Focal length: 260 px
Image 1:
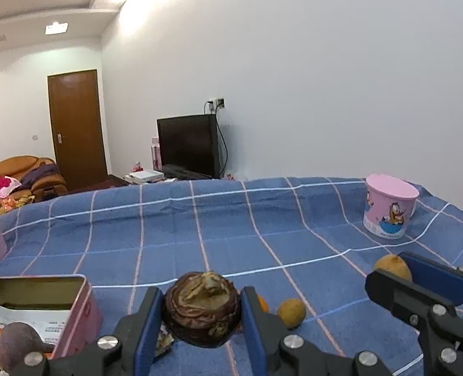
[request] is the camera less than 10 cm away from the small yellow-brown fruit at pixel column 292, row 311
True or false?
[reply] false
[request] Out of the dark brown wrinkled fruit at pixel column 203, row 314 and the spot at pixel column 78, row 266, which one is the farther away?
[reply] the spot at pixel column 78, row 266
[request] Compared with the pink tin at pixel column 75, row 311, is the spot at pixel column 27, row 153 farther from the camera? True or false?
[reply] true
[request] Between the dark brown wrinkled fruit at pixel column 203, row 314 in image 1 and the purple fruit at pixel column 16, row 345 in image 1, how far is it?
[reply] ~15.5 cm
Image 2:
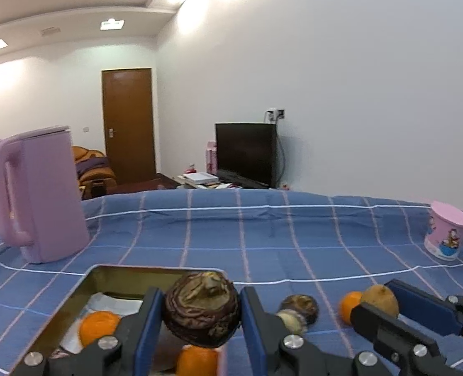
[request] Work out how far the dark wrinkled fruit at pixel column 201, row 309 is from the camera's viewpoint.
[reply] ~9.8 cm
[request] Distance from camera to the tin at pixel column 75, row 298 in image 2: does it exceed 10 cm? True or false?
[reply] true
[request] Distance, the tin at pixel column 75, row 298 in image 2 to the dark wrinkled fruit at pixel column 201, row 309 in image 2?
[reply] ~17.8 cm
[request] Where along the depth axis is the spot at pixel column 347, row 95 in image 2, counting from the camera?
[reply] ~125.1 cm
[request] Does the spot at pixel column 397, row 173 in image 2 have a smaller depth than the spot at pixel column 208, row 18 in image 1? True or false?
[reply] true
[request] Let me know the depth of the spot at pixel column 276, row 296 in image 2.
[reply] ~27.2 cm
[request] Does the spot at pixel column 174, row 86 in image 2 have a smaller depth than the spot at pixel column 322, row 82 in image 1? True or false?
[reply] false
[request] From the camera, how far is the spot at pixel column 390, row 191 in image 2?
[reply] ~109.8 cm
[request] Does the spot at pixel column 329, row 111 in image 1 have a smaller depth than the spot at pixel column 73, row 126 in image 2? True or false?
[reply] true
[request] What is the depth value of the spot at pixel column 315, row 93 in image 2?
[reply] ~144.7 cm
